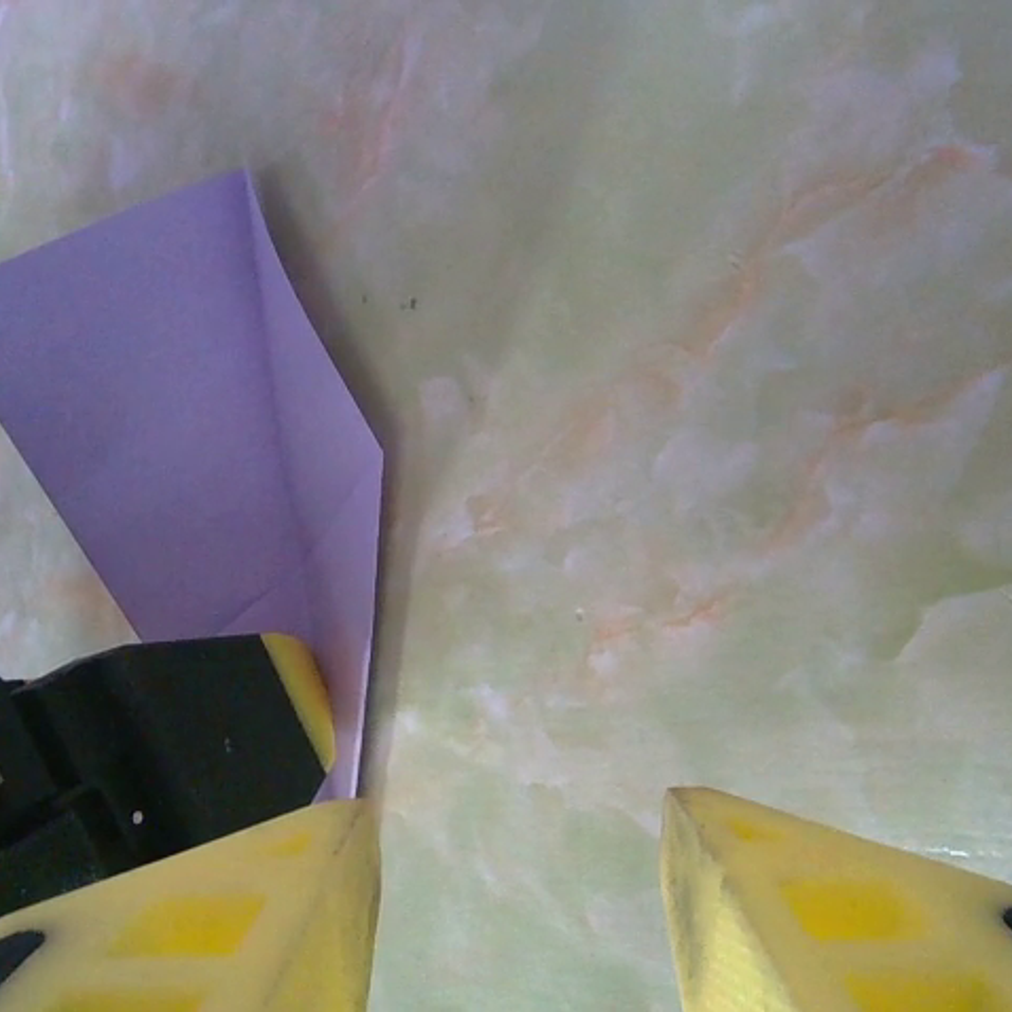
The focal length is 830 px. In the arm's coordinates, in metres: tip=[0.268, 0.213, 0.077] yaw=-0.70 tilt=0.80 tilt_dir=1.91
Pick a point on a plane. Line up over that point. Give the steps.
Plane: pixel (170, 424)
Where the gripper would land: (768, 697)
Gap right in the image ≈ -0.156 m
Gap up in the image ≈ 0.054 m
Image right, in the arm's axes = (cos(yaw), sin(yaw)) = (cos(-0.70), sin(-0.70)) = (0.765, -0.644)
Image up, in the arm's axes = (-sin(yaw), cos(yaw)) = (0.644, 0.765)
Move = gap right × image right + gap up × image up = -0.156 × (0.765, -0.644) + 0.054 × (0.644, 0.765) = (-0.085, 0.142) m
Target = tip + move = (0.268, 0.213) + (-0.085, 0.142) = (0.183, 0.355) m
Length of the move = √((-0.085)² + 0.142²) = 0.165 m
Lined up before the move (within 0.02 m)? 0.165 ≥ 0.02, so no
